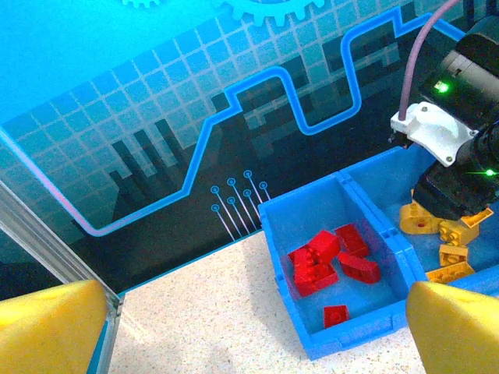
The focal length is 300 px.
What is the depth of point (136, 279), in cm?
68.5
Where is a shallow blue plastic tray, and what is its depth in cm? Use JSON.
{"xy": [364, 195], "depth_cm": 44.7}
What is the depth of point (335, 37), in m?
0.523
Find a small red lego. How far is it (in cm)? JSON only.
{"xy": [361, 269], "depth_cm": 44.1}
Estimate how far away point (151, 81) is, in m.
0.503
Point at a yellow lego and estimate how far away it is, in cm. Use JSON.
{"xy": [453, 255], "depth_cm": 40.7}
